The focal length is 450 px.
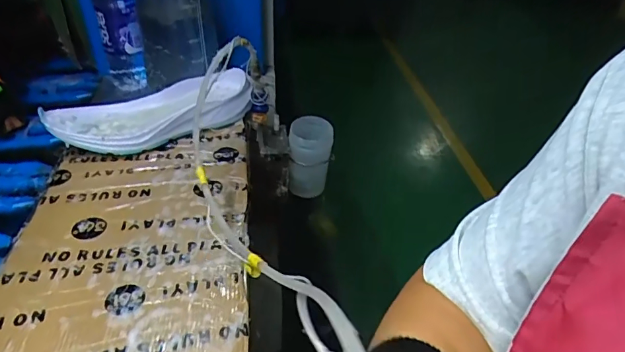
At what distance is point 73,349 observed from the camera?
36.9 centimetres

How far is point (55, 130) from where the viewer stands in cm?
54.9

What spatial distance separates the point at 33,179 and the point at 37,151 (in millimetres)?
92

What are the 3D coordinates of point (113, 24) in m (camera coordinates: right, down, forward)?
(-0.300, -0.228, 0.680)

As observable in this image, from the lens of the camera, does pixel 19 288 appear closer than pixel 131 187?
Yes

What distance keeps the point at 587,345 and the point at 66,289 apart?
0.411 m

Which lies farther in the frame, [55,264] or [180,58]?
[180,58]

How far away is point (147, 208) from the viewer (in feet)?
1.660

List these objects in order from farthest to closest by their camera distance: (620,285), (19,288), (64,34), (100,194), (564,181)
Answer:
(64,34) → (100,194) → (19,288) → (564,181) → (620,285)

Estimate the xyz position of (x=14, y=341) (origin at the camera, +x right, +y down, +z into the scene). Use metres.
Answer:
(-0.245, 0.136, 0.372)

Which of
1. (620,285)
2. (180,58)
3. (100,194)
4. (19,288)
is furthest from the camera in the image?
(180,58)

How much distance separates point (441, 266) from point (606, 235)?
12.7 centimetres

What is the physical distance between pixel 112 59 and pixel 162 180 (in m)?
0.266

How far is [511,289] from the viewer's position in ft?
0.782

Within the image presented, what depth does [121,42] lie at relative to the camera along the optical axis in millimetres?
679

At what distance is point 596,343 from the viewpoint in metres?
0.175

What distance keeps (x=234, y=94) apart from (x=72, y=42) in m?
0.344

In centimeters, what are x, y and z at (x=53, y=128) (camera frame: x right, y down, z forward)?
(-31.5, -5.7, 54.9)

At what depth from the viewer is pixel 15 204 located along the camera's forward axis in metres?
0.562

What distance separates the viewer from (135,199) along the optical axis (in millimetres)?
518

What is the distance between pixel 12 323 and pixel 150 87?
0.393 metres

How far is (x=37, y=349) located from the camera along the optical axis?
368mm
